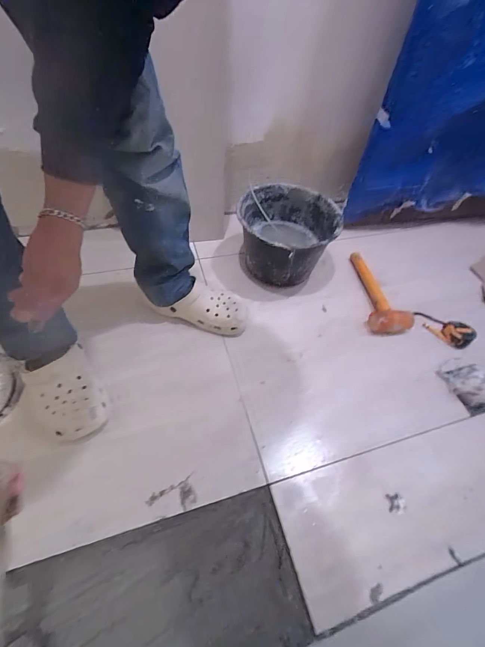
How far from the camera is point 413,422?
64.3 centimetres

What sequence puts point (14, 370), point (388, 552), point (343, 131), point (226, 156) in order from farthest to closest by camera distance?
1. point (343, 131)
2. point (226, 156)
3. point (14, 370)
4. point (388, 552)

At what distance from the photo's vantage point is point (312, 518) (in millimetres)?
510

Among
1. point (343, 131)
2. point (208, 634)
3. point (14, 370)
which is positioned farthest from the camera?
point (343, 131)

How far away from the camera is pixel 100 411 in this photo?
0.54 meters

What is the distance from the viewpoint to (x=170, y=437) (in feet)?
1.86

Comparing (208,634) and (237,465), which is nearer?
(208,634)

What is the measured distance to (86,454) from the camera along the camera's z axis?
538 mm

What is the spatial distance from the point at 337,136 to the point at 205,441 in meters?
0.98

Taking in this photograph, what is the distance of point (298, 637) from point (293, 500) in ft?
0.55

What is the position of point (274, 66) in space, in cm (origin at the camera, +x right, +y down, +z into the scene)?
(8.6, -70.0, 81.5)

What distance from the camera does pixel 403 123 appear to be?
83.8 centimetres

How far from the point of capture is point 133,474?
525mm

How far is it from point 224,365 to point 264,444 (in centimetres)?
18.7

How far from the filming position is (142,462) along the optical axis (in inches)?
21.14

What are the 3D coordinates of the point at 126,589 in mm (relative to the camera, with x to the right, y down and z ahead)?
(-170, 387, 437)

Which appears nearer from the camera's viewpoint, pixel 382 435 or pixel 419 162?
pixel 382 435

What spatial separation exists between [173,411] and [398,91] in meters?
0.99

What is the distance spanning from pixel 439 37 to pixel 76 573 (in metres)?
1.27

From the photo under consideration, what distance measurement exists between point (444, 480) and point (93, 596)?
62.8 centimetres

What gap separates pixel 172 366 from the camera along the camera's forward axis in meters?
0.66

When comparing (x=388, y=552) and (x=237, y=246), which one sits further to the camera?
(x=237, y=246)

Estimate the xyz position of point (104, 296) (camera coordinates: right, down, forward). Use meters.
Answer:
(-0.362, -0.071, 0.785)
